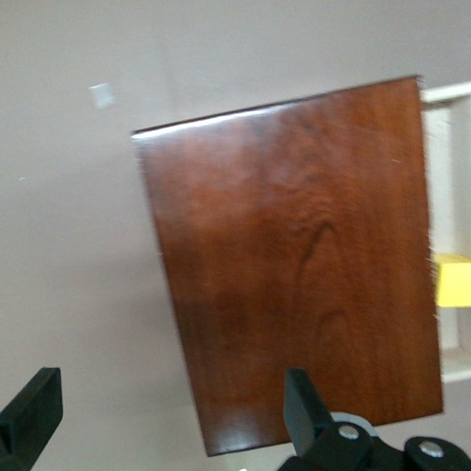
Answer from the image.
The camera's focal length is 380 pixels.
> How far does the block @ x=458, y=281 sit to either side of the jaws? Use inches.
11.7 in to the right.
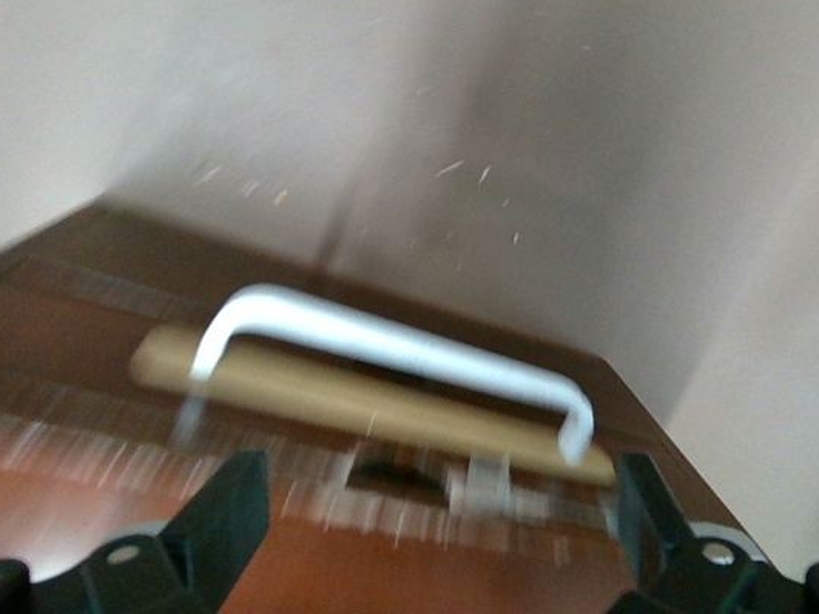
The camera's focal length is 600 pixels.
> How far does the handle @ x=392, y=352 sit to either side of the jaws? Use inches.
1.0 in to the left.
